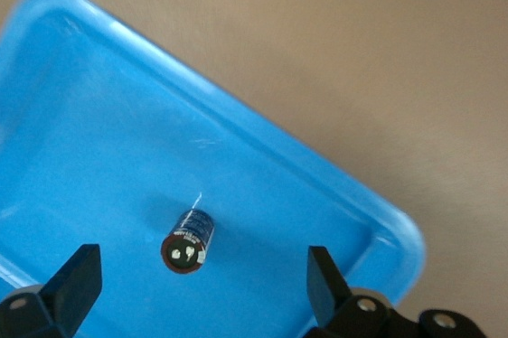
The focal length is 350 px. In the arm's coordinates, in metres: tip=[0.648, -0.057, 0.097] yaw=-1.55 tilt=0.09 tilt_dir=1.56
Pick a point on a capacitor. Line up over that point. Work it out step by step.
Capacitor: at (185, 244)
Where the gripper would land: (225, 203)
Gap right in the image: about -0.021 m
Gap up in the image: about -0.014 m
Image right, in the arm's axes = (cos(yaw), sin(yaw)) = (cos(-1.55), sin(-1.55)) = (0.021, -1.000)
Image up, in the arm's axes = (-sin(yaw), cos(yaw)) = (1.000, 0.021)
Move = gap right * image right + gap up * image up = -0.021 * (0.021, -1.000) + (-0.014) * (1.000, 0.021) = (-0.014, 0.021) m
Target = tip + move = (0.648, -0.057) + (-0.014, 0.021) = (0.634, -0.036) m
Distance to move = sqrt((-0.014)^2 + 0.021^2) = 0.025 m
Already lined up (within 0.02 m)? 0.025 >= 0.02, so no
